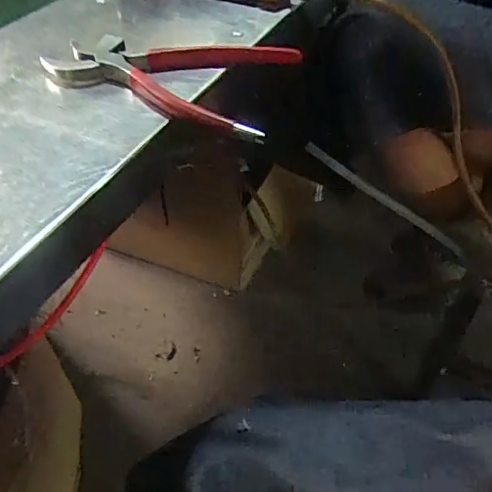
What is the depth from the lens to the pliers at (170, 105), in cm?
38.1
